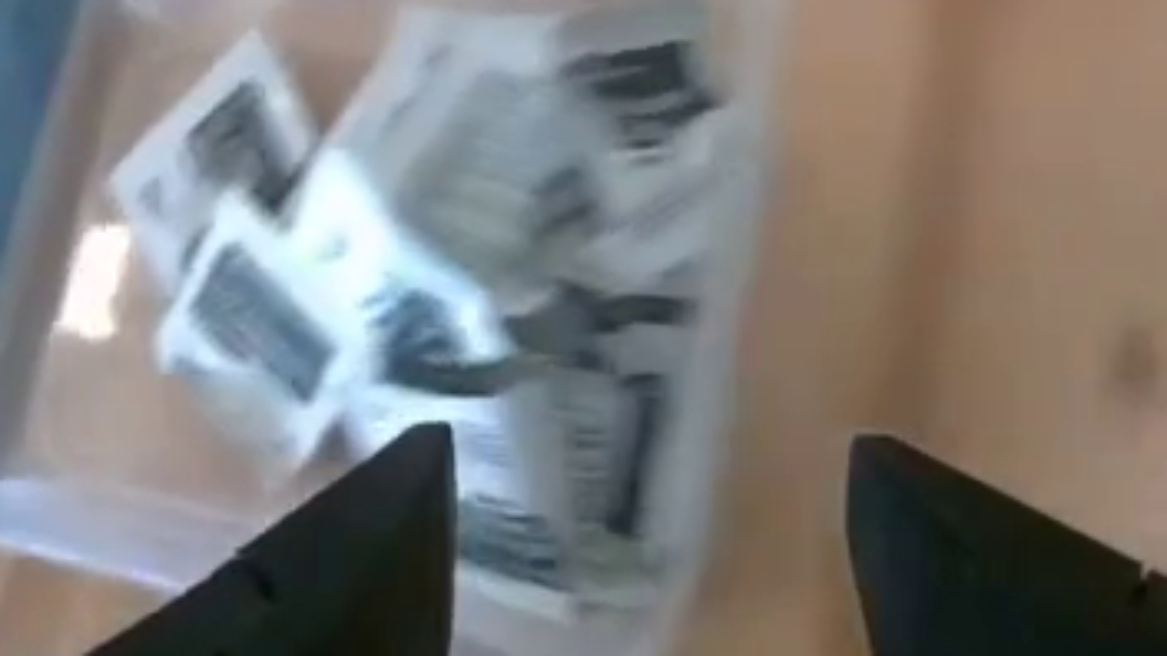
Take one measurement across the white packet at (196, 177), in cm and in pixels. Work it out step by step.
True span ≈ 5.5 cm
Endpoints: (134, 232), (297, 91)
Apparent span = √((297 − 134)² + (232 − 91)²) = 216 px
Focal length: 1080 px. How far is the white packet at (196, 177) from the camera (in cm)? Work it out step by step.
Depth = focal length × true span ÷ apparent span = 1080 × 5.5 ÷ 216 = 27.5 cm
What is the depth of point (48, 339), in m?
0.276
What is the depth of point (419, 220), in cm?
20.7
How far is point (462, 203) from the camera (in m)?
0.205
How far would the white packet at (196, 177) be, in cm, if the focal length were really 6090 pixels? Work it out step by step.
Depth = focal length × true span ÷ apparent span = 6090 × 5.5 ÷ 216 = 155.1 cm
